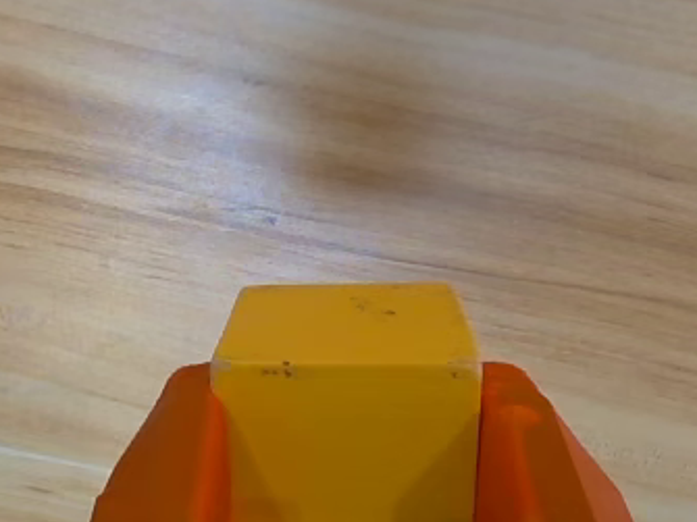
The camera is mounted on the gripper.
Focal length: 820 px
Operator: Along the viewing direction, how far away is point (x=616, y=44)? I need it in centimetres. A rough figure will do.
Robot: Point (x=616, y=44) sits about 22 cm away.
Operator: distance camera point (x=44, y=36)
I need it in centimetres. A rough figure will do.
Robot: The camera is 22 cm from point (x=44, y=36).
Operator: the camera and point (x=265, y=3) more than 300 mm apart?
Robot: nope
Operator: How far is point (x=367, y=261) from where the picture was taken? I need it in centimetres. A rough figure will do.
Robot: Close to 24 cm.
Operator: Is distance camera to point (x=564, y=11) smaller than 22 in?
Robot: yep
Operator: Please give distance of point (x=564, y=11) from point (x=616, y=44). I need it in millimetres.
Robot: Around 17 mm, point to point.
